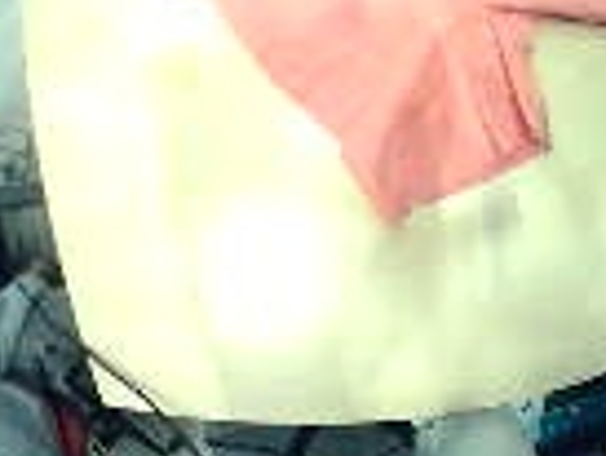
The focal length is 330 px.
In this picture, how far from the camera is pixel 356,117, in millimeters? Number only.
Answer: 243
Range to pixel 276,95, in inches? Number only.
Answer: 10.1
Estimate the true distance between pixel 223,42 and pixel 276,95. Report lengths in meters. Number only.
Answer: 0.071
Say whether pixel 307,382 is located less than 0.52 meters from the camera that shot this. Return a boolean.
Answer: True
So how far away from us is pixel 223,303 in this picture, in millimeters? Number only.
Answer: 293
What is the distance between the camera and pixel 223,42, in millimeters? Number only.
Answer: 257
